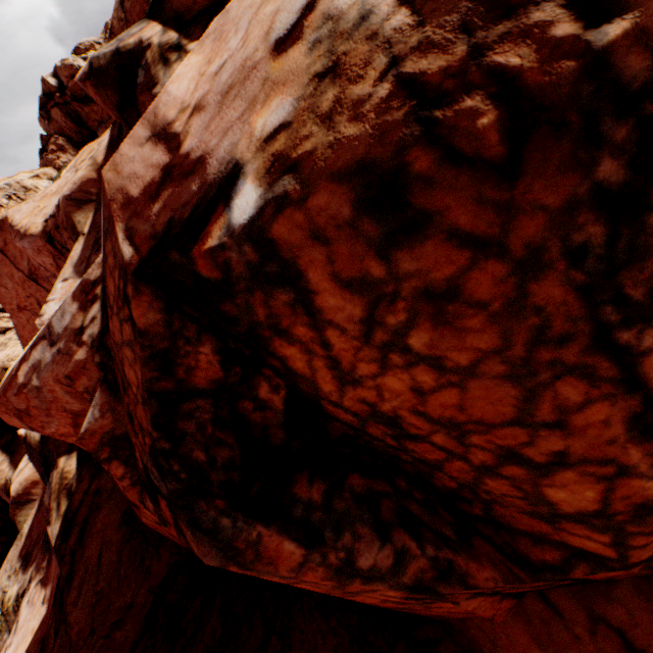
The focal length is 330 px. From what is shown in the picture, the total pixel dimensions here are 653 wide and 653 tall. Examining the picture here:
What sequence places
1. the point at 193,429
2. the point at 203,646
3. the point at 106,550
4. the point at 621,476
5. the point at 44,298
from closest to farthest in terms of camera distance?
the point at 621,476 → the point at 193,429 → the point at 203,646 → the point at 106,550 → the point at 44,298

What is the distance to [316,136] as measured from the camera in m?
2.46

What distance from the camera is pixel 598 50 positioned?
1767 millimetres

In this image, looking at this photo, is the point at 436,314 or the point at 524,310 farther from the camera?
the point at 436,314

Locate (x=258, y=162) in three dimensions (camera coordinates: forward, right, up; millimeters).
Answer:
(2781, -578, 1395)

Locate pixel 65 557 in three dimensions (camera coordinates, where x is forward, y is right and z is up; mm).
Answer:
(11148, -8901, -7891)

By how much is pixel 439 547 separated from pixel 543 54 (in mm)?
5001

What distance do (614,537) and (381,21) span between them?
16.3 ft

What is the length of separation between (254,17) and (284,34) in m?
0.78

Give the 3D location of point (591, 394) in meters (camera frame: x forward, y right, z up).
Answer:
(2.49, 2.02, -0.52)

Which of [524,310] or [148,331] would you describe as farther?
[148,331]

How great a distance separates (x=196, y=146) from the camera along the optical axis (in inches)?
137

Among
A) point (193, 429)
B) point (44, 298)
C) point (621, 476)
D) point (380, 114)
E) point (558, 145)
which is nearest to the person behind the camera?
point (558, 145)

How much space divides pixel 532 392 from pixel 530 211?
1.38 meters

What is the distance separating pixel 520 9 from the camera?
197cm

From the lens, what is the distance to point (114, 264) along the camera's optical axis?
4.05 m

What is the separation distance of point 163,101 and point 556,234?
457 cm

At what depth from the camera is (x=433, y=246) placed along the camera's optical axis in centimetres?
218

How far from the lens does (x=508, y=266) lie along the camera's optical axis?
2.12 meters

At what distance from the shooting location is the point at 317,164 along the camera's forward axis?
238 cm

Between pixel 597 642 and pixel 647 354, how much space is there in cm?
431

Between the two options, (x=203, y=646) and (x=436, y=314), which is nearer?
(x=436, y=314)

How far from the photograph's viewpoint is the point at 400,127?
2057mm
